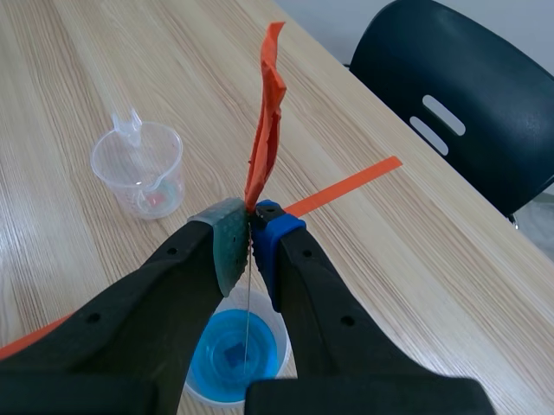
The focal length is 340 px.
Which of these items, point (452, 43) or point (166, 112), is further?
point (452, 43)

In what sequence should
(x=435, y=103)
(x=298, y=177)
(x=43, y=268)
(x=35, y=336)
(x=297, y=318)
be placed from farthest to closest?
(x=435, y=103)
(x=298, y=177)
(x=43, y=268)
(x=35, y=336)
(x=297, y=318)

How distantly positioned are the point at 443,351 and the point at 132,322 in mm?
379

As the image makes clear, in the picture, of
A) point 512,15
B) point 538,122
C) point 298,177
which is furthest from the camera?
point 512,15

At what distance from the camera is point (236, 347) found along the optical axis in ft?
1.090

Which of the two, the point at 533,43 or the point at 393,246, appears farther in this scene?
the point at 533,43

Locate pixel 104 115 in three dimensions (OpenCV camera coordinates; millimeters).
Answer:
(-262, -133, 493)

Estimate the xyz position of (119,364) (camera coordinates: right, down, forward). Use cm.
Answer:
(-3.1, 3.0, 6.4)

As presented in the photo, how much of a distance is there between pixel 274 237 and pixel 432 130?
67.2 cm

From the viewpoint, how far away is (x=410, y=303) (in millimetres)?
384

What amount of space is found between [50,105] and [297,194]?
0.389 metres

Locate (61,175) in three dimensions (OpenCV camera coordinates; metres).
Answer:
(-0.287, -0.040, 0.435)

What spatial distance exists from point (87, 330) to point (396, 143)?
507mm

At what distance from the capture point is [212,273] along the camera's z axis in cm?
10.2

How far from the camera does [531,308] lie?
391 millimetres

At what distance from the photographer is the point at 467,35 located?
0.567 m

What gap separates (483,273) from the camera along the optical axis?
40.9 centimetres

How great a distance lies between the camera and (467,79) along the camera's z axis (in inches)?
22.71

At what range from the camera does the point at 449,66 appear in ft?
1.934

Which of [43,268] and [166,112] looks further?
[166,112]

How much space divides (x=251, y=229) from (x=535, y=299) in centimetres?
42.6

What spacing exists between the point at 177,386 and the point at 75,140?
18.93 inches

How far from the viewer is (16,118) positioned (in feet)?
1.568
